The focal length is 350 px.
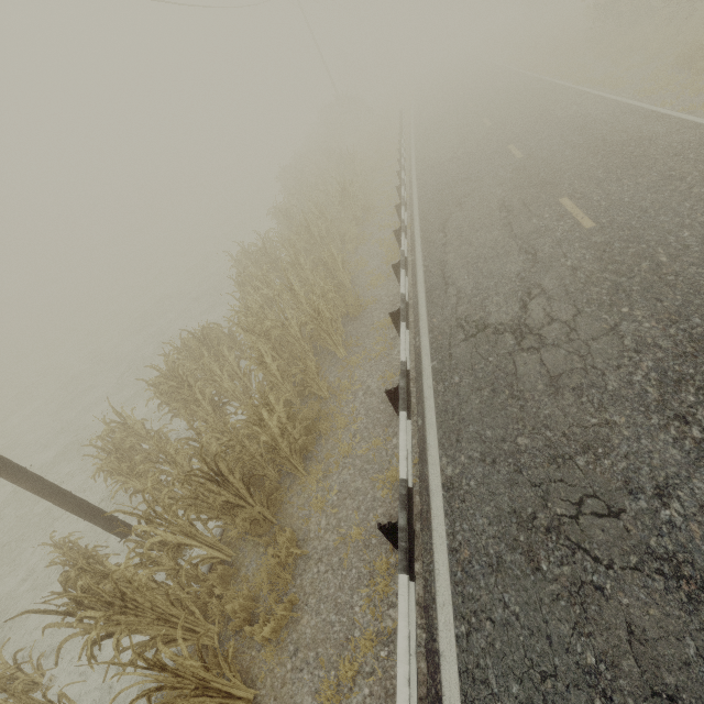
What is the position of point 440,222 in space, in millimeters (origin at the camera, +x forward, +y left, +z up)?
(10711, -2694, 3933)

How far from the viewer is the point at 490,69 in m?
27.7

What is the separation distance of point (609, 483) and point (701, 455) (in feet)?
2.95

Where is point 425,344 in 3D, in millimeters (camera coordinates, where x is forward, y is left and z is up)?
(6945, -1443, 141)

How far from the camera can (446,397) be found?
5734 millimetres

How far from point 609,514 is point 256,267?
11.8m

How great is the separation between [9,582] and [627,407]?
41.4ft

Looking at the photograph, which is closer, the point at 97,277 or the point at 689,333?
the point at 689,333

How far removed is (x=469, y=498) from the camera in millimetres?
4398

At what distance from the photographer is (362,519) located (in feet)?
16.4

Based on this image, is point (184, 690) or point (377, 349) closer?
point (184, 690)

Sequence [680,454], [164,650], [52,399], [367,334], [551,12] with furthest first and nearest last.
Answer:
1. [551,12]
2. [52,399]
3. [367,334]
4. [680,454]
5. [164,650]

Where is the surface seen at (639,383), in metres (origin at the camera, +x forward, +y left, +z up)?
(4.45, -3.64, -0.40)

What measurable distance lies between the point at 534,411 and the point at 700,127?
9.35 m

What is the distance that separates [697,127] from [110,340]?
24.6 metres

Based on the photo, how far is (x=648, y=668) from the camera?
9.16 feet

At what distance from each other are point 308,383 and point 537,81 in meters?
21.6

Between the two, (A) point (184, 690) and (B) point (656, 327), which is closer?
(A) point (184, 690)

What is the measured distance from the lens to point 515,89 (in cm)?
1911

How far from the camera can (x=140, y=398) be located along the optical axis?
471 inches

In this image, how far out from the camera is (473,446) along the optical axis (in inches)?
192

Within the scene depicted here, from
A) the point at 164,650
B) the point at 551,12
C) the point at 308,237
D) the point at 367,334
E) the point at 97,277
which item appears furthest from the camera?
the point at 97,277
